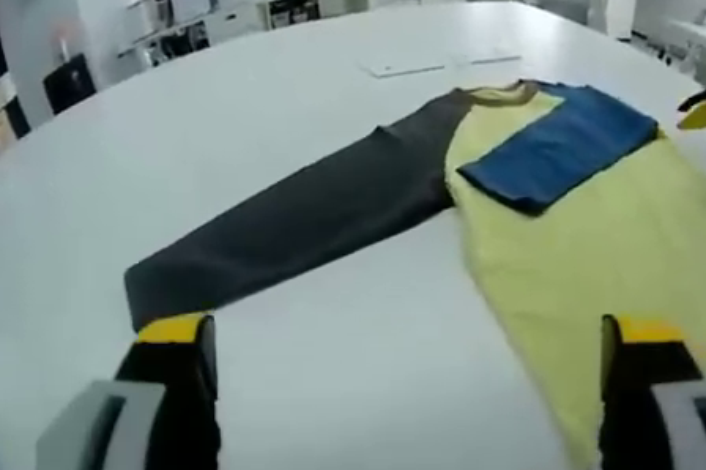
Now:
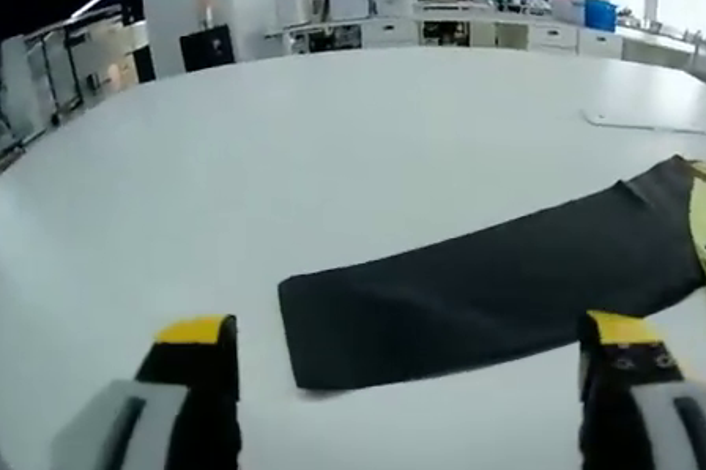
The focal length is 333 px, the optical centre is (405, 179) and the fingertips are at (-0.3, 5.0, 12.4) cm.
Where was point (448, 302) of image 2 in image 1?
[222, 257]
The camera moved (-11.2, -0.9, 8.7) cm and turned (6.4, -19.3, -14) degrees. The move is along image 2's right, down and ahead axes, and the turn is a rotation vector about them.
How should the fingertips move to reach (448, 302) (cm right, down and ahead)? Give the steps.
Same point in image 1: (222, 257)
Lens distortion: too large to triangulate
Depth by eye: about 19.9 cm
Right of the camera: about 2.7 cm
Down from the camera: about 7.7 cm
Offset = (right, down, depth) - fingertips = (2.7, 7.7, 19.9) - (-0.3, 5.0, 12.4) = (3.0, 2.7, 7.5) cm
Between the fingers? no
